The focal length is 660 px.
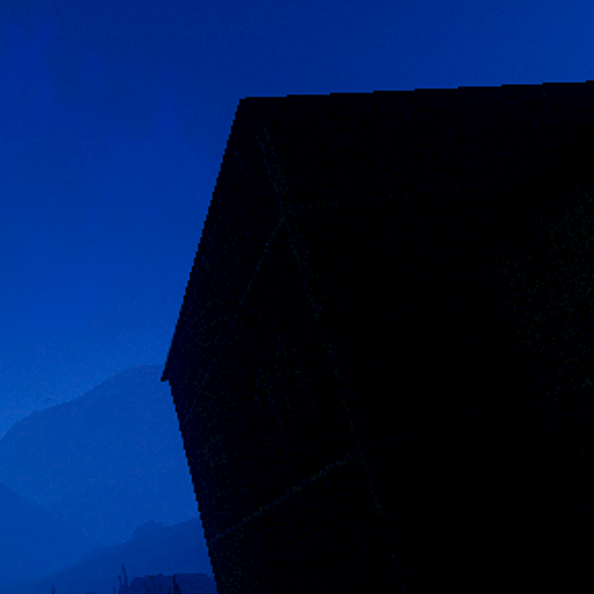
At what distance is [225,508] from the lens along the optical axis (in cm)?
1987

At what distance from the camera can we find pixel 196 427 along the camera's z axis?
2206cm

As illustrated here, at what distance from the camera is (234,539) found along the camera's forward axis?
19.5 metres

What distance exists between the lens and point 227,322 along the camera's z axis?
15.9m

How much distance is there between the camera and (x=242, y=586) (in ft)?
64.0

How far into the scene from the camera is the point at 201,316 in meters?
18.6

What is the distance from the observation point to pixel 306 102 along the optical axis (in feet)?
38.4
